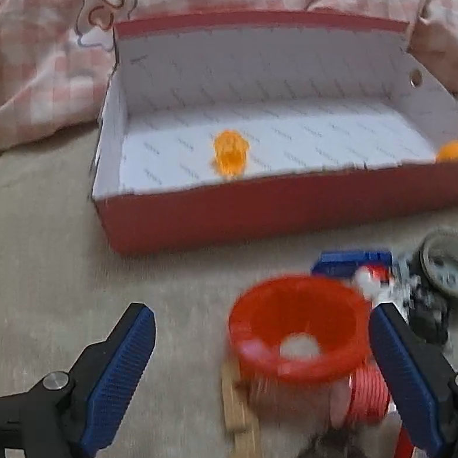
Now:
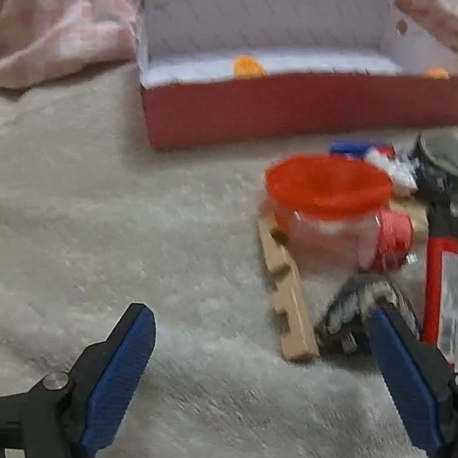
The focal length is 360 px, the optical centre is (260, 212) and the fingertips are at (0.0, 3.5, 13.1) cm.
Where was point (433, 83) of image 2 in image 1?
[445, 166]
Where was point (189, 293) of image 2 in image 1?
[146, 436]
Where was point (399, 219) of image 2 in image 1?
[376, 382]
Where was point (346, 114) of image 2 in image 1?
[339, 213]
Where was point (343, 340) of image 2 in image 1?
out of view
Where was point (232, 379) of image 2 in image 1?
out of view
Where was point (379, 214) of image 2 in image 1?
[353, 376]
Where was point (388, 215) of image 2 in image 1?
[364, 377]
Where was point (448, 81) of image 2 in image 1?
out of view
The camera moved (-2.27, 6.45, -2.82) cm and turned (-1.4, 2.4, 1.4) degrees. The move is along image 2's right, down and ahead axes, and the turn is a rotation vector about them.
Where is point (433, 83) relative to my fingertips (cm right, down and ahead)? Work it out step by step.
Match in image 1: (445, 166)
Lens distortion: too large to triangulate
Depth by eye ≈ 24.6 cm
Right of the camera ≈ 13.5 cm
Down from the camera ≈ -10.1 cm
Offset = (right, down, depth) − fingertips = (13.5, -10.1, 24.6) − (0.0, 3.5, 13.1) = (13.5, -13.6, 11.5) cm
If I closed now, would that point be between the fingertips? no
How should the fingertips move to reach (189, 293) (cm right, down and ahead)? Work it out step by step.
Match in image 1: (146, 436)
Lens distortion: too large to triangulate
Depth by eye ≈ 16.5 cm
Right of the camera = (x − centre x) × depth ÷ focal length = (189 − 260) × 16.5 ÷ 360 = -3.3 cm
Down from the camera = (y − centre y) × depth ÷ focal length = (293 − 212) × 16.5 ÷ 360 = 3.7 cm
Offset = (right, down, depth) − fingertips = (-3.3, 3.7, 16.5) − (0.0, 3.5, 13.1) = (-3.3, 0.2, 3.4) cm
If I closed now, would that point be between the fingertips? no
